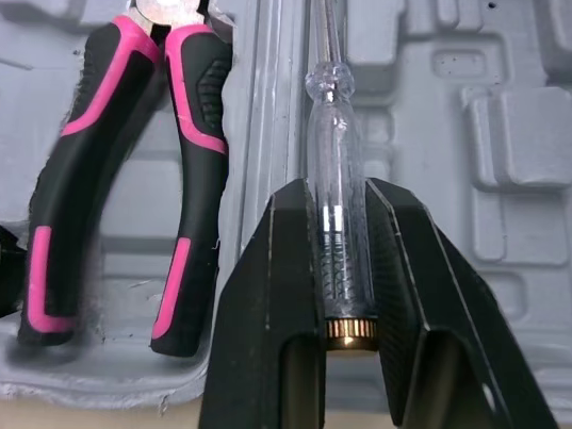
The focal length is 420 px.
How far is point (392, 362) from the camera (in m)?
0.069
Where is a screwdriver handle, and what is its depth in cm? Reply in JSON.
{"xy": [197, 55], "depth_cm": 12.7}
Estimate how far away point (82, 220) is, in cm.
12.3
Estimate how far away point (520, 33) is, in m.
0.148
